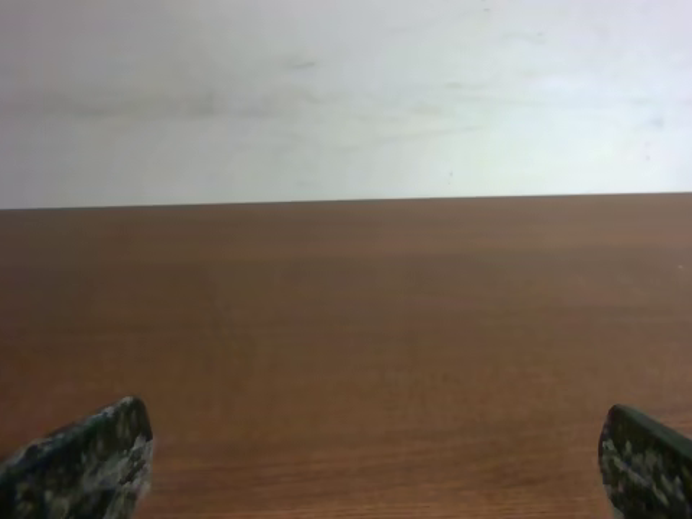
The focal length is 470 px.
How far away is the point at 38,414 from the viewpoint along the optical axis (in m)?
0.333

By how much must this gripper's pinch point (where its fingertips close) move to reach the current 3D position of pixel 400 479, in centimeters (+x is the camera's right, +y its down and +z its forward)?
(2.5, 9.5, 17.7)

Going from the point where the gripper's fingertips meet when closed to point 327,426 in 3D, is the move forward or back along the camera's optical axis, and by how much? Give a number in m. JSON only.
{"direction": "forward", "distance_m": 0.214}

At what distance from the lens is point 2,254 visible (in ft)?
1.772

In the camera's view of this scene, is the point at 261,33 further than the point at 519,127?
No

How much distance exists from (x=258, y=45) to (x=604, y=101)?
42.7 cm

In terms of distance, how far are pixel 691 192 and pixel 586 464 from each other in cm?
53.1

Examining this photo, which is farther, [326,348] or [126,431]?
[326,348]

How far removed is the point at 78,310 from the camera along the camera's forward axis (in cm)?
43.9

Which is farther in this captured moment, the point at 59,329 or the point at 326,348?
the point at 59,329

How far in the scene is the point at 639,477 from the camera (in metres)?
0.079

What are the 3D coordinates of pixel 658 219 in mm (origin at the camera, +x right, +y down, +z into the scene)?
(386, -49, 545)

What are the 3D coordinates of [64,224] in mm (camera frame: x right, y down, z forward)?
(-344, -43, 601)

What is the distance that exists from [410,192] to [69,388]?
1.430ft

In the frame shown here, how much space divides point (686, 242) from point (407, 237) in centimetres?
31.6

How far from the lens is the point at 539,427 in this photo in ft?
0.969

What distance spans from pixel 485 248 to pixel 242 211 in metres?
0.309

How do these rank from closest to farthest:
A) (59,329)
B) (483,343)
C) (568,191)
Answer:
(483,343)
(59,329)
(568,191)

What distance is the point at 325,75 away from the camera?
55.9 cm

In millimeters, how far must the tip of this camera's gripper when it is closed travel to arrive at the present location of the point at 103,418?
50

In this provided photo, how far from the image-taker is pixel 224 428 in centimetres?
31.2

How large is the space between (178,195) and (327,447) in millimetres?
449

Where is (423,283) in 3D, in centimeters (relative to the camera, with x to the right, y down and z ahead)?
(7.6, 2.3, 45.0)

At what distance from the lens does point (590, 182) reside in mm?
612

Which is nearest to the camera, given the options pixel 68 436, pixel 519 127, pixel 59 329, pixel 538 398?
pixel 68 436

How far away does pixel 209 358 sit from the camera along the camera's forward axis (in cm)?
37.4

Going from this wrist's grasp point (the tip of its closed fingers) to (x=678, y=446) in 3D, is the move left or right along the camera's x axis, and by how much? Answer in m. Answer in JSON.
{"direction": "right", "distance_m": 0.046}
